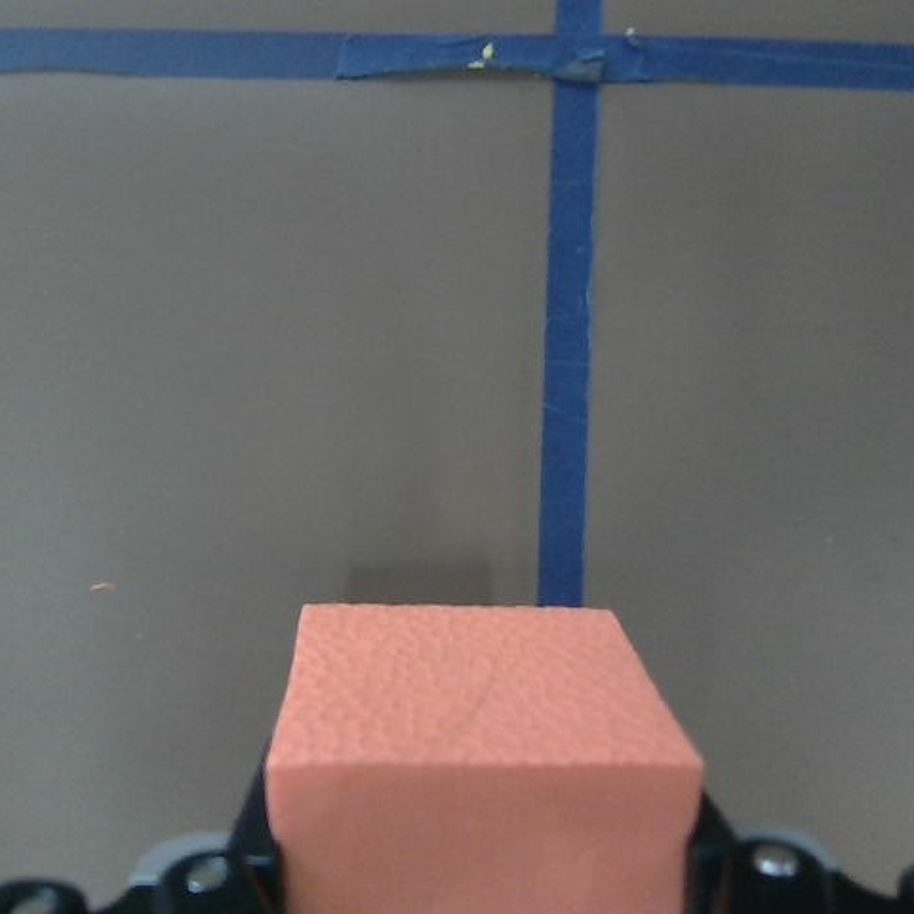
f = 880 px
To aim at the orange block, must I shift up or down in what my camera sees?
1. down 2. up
2
